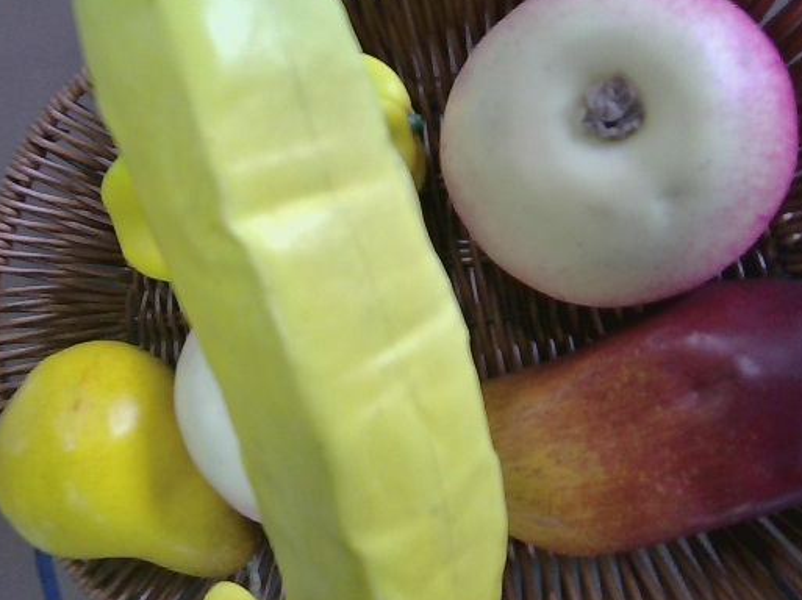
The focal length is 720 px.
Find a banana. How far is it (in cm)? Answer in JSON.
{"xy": [238, 100], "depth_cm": 8.8}
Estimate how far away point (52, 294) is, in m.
0.283
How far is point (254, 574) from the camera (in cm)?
24.4
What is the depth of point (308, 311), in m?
0.092
